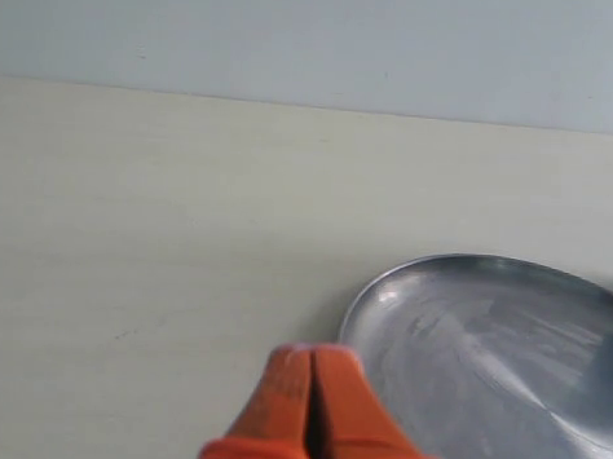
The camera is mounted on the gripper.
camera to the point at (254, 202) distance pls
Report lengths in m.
0.507 m or so.
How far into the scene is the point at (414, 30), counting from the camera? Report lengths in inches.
Its depth is about 25.5 in.
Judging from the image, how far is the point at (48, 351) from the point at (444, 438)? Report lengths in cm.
~21.8 cm
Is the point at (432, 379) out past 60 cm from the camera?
no
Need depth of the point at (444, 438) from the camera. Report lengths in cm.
It's about 33.5 cm away.
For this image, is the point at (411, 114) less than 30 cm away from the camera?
no
